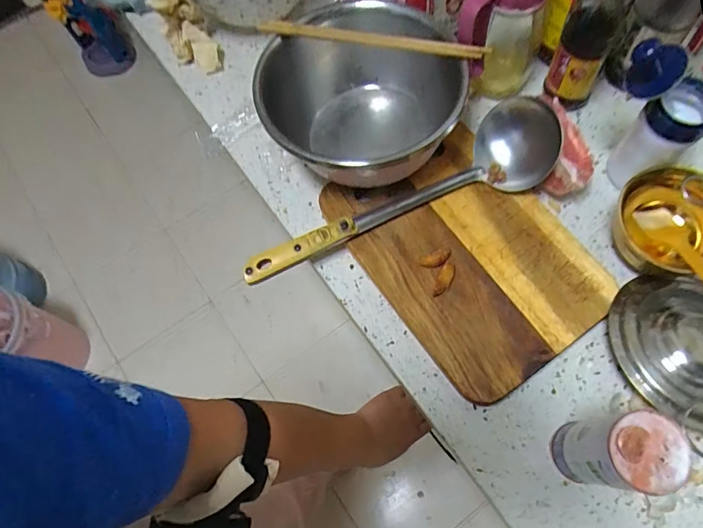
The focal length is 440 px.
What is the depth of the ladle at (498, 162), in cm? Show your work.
Edge pixels: (250, 285), (545, 101)
Actual size ≈ 35.7 cm
Size in the image = √((545 - 250)² + (285 - 101)²) = 348 px
Depth = focal length · actual size / size in the image = 440 · 35.7 / 348 = 45.1 cm
